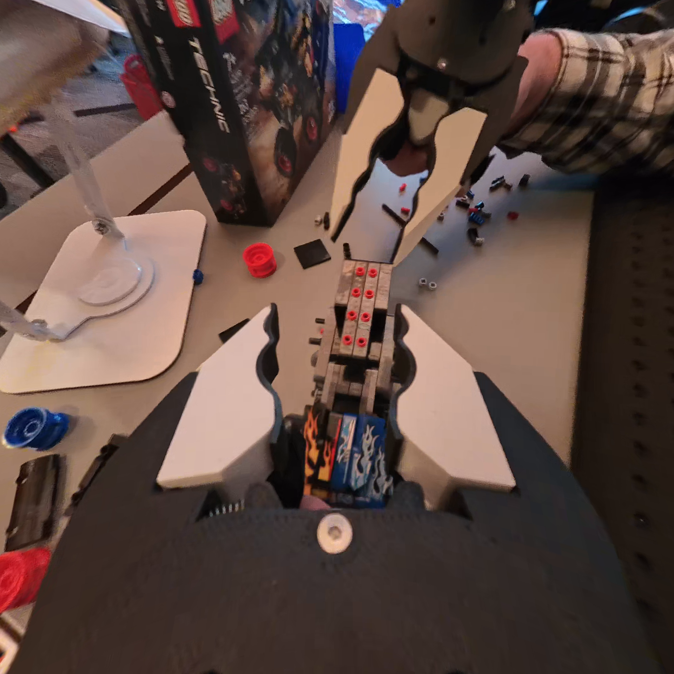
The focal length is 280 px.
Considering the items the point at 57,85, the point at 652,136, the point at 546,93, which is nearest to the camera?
the point at 57,85

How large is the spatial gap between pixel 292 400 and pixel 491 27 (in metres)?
0.267

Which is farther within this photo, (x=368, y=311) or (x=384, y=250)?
(x=384, y=250)

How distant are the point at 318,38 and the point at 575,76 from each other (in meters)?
0.273

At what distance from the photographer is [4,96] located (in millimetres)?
165

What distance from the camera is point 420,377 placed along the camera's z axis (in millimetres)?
88

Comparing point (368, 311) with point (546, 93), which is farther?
point (546, 93)

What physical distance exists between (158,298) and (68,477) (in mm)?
166

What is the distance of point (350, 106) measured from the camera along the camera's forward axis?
0.586ft

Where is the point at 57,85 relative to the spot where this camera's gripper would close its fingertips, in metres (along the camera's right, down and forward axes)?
(-0.196, -0.160, 0.046)

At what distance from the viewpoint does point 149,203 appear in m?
0.373

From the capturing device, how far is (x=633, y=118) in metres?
0.250

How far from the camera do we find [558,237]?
0.994 feet

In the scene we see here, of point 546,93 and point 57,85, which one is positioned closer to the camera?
point 57,85

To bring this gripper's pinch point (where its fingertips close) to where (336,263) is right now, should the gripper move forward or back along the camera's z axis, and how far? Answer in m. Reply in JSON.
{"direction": "forward", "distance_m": 0.152}

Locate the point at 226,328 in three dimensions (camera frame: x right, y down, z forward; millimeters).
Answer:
(-106, -8, 271)

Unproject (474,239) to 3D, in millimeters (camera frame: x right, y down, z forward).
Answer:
(148, -105, 305)

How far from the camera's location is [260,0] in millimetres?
229

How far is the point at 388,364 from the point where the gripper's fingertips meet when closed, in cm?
5.2

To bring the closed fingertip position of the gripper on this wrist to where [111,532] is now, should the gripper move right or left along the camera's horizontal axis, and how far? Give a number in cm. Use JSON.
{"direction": "left", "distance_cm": 4.2}

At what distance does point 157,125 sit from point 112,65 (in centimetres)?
344.6

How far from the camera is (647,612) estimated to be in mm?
146

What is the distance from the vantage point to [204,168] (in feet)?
0.935

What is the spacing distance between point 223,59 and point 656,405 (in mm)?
396

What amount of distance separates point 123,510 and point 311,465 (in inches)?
4.13

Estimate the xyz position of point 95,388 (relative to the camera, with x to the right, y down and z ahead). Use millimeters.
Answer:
(-212, 45, 248)

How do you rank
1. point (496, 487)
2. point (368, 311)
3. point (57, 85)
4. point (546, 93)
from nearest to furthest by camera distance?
point (496, 487)
point (368, 311)
point (57, 85)
point (546, 93)
